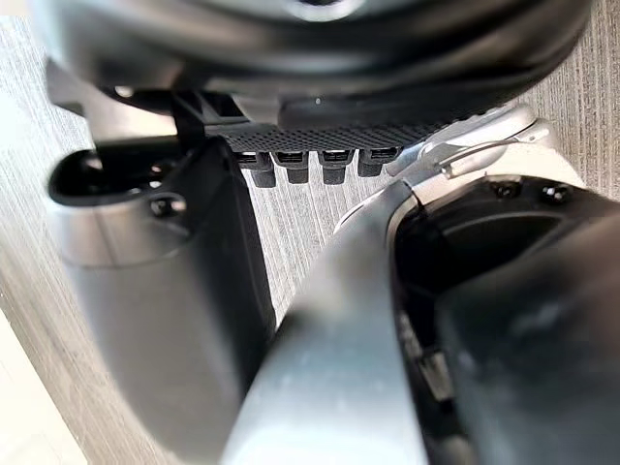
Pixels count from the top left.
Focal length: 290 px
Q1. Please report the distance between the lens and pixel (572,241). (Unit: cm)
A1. 7 cm

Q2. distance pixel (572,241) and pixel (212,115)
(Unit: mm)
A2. 89 mm

